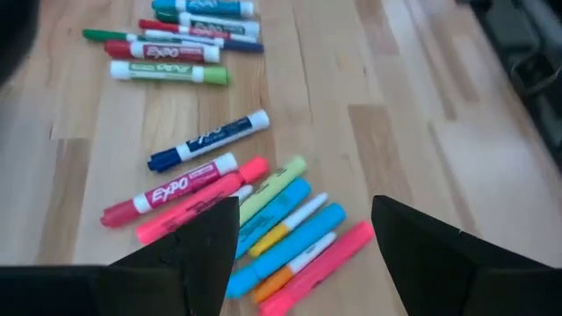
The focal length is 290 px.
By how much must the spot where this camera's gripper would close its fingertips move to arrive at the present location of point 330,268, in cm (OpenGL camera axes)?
(3.0, -7.1, -12.8)

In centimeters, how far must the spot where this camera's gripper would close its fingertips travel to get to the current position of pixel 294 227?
15.0

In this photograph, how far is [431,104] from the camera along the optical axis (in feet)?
1.118

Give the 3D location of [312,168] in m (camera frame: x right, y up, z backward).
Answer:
(0.030, -0.008, -0.287)

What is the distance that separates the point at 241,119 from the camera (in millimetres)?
280

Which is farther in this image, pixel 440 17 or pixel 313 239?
pixel 440 17

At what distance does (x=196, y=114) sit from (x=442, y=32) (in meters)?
0.354

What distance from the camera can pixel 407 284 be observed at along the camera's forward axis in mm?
83

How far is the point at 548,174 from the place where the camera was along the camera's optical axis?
32.1 cm

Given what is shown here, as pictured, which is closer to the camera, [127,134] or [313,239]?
[313,239]

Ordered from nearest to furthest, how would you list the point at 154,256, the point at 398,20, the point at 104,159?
the point at 154,256, the point at 104,159, the point at 398,20

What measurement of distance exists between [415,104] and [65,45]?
0.403 metres

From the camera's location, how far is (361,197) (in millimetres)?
282

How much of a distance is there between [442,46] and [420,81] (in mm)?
79

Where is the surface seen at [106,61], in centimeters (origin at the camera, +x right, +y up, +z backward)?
(-19.2, 10.8, -30.8)

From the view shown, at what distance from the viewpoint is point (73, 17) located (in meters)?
0.326

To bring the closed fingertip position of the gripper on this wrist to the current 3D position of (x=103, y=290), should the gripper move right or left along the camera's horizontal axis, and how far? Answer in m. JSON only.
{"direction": "left", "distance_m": 0.034}

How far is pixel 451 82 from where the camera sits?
0.360 m

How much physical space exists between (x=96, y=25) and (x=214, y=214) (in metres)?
0.354

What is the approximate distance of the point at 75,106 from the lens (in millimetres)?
282

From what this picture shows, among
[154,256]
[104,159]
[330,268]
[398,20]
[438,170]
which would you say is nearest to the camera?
[154,256]

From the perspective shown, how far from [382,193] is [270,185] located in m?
0.116

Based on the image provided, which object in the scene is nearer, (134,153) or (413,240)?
(413,240)

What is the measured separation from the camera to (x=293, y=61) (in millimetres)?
340

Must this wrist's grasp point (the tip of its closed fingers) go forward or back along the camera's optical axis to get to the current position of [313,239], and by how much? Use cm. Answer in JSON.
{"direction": "forward", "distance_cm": 13.7}

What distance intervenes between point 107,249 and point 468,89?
0.434 metres

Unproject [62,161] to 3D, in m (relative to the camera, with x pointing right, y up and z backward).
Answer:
(-0.202, 0.000, -0.259)
